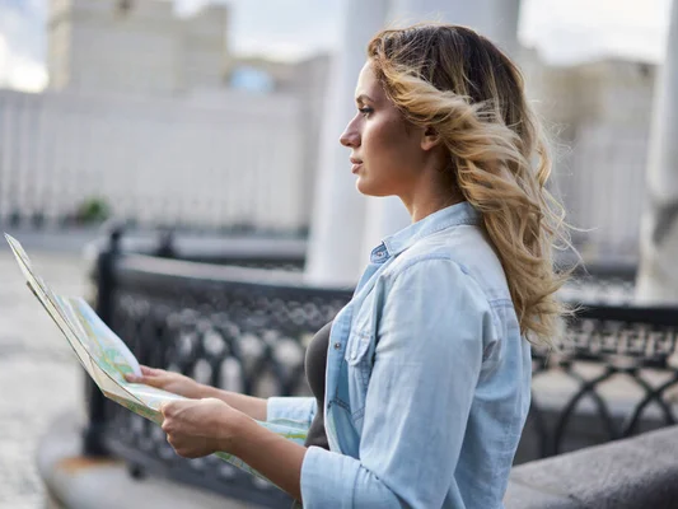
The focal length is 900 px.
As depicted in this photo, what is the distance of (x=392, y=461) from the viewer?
1121 mm

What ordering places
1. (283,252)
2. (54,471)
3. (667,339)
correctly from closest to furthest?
(667,339)
(54,471)
(283,252)

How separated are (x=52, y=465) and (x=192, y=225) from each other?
2674 cm

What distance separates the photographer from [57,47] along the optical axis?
35.1m

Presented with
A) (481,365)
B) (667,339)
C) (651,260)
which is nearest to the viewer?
(481,365)

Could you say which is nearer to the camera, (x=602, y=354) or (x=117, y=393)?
(x=117, y=393)

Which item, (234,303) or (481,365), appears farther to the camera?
(234,303)

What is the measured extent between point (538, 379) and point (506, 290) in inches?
192

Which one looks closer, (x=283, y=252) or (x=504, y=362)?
(x=504, y=362)

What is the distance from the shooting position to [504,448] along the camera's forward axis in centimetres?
127

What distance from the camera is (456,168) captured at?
1323 millimetres

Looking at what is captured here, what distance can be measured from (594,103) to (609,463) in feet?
95.1

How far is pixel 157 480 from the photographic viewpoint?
4057 mm

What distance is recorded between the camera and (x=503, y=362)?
4.12ft

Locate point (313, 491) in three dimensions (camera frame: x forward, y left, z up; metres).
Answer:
(1.16, 0.03, -0.31)

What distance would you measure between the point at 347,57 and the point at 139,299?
215 cm

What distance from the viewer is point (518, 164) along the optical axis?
1314 millimetres

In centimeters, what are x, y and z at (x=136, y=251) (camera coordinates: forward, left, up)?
(608, 136, 2)

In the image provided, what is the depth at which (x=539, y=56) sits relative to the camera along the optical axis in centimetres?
2281

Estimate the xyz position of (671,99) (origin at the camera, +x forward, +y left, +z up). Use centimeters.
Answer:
(532, -195, 91)

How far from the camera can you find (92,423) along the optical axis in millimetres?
4352

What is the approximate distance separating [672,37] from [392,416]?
4819 millimetres

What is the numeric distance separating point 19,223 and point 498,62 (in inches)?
1063
